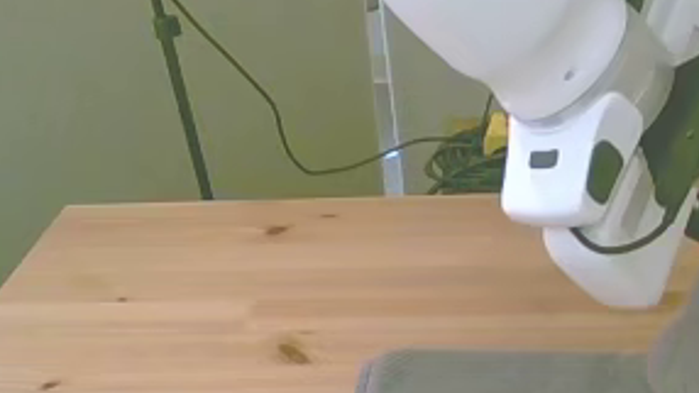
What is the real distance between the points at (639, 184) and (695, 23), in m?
0.109
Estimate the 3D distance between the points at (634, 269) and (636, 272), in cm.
0.3
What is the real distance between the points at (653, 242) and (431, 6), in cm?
19.5
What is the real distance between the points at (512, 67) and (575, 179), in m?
0.068
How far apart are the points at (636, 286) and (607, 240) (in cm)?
4.0
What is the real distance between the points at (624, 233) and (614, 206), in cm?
2.8
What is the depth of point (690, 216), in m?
0.594
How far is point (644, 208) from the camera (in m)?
0.555
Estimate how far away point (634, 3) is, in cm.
56.0
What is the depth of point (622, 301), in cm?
56.1
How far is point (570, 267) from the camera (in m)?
0.552
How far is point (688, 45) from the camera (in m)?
0.577
